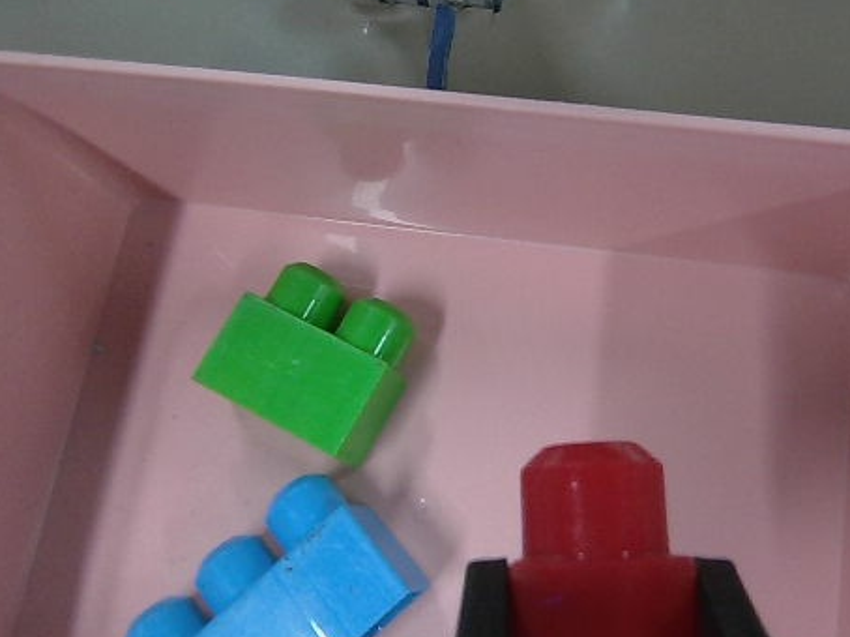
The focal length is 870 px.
Q: 0.03 m of clearance, enough for the green block? Write 1 for yes and 0 for no.
A: 0
